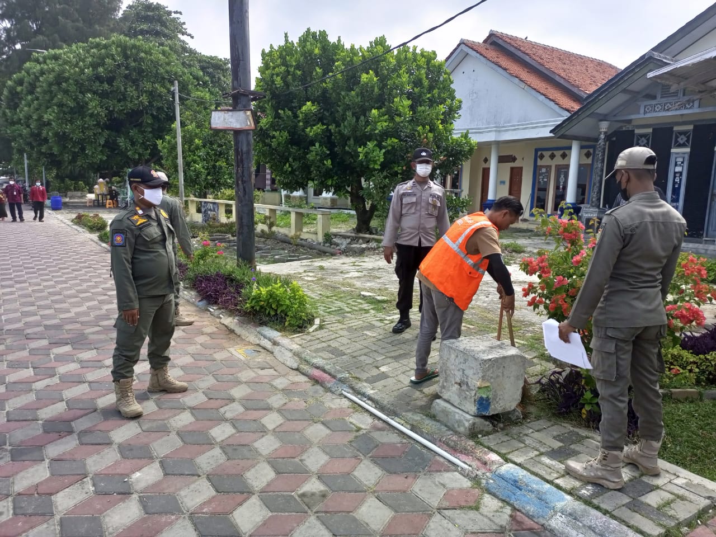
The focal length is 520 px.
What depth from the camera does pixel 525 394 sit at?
397 centimetres

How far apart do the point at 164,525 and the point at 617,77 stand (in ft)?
40.0

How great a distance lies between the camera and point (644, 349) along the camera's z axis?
115 inches

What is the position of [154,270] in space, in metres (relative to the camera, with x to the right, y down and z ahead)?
(-1.54, 0.01, 3.92)

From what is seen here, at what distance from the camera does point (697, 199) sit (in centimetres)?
1146

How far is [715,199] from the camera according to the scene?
11250 millimetres

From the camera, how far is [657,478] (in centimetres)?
302

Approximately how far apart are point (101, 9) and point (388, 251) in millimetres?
37964

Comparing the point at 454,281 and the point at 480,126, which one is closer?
the point at 454,281

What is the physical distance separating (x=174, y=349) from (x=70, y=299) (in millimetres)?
3143

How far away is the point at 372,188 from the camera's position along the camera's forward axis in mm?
11703

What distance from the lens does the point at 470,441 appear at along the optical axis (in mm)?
3459

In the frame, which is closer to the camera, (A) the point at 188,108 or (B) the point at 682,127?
(B) the point at 682,127

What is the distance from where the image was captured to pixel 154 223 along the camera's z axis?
3.97 m

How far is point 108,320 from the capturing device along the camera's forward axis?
6.49 meters

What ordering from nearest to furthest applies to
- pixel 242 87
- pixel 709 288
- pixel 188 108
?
pixel 709 288, pixel 242 87, pixel 188 108

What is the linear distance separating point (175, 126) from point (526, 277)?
1397 cm

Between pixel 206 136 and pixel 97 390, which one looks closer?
pixel 97 390

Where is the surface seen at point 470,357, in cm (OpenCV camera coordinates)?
(77, 61, 355)

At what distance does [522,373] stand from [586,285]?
1058mm

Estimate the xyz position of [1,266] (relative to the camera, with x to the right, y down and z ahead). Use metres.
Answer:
(-6.95, -0.04, 10.14)

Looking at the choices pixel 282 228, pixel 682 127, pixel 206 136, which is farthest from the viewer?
pixel 206 136

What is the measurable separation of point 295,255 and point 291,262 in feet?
3.78
